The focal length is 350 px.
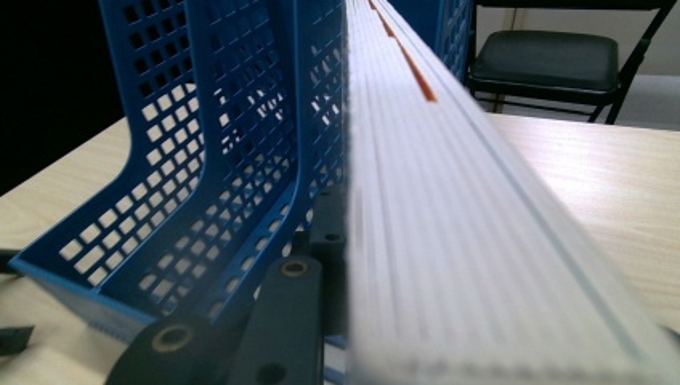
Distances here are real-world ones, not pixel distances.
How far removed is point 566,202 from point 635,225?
0.177 feet

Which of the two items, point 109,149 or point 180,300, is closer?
point 180,300

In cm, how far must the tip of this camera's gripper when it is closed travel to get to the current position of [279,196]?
27.6

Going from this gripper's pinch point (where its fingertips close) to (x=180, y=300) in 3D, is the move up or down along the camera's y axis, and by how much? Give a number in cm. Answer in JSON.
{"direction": "down", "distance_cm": 7.6}

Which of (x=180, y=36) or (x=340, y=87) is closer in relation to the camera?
(x=340, y=87)

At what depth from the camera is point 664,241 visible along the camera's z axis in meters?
0.286

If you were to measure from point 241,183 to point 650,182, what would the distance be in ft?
1.285

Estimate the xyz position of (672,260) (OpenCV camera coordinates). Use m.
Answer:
(0.263, 0.053, 0.273)

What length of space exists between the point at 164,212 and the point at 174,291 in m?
0.110

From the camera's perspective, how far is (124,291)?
8.89 inches

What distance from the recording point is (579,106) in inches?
53.53

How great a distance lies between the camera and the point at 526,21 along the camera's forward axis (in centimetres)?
129.1

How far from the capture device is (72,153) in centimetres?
50.7

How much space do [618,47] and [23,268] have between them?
1599 millimetres

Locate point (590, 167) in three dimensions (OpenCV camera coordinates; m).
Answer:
(0.263, -0.027, 0.360)

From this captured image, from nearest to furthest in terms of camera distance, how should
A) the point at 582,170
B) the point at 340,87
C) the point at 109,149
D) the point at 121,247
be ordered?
the point at 340,87, the point at 121,247, the point at 582,170, the point at 109,149

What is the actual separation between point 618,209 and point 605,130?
13.3 cm

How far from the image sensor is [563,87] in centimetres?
95.9

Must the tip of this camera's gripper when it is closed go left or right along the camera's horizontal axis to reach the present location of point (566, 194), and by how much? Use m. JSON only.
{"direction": "right", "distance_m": 0.213}

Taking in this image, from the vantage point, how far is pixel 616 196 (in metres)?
0.327

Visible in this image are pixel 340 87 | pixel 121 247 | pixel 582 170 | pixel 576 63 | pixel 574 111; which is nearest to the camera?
pixel 340 87

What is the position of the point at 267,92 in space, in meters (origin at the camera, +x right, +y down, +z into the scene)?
(-0.066, -0.093, 0.322)

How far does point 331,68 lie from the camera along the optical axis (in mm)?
245

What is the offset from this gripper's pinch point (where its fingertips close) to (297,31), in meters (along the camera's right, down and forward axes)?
(-0.032, -0.100, 0.084)

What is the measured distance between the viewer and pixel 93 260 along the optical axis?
0.351 meters

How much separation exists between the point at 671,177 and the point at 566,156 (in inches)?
3.49

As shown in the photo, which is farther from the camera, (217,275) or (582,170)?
(582,170)
